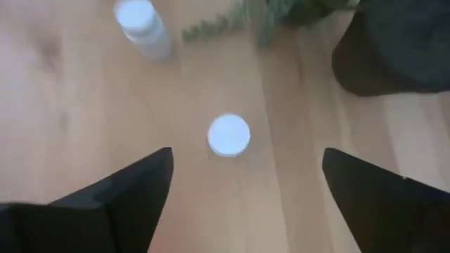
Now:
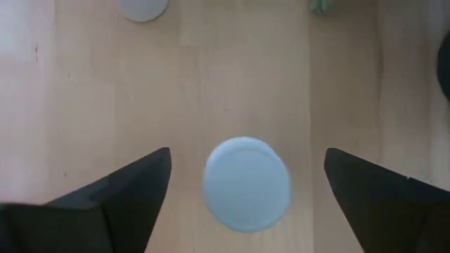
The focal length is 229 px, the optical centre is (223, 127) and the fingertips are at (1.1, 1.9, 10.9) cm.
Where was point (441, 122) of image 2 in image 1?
[341, 105]
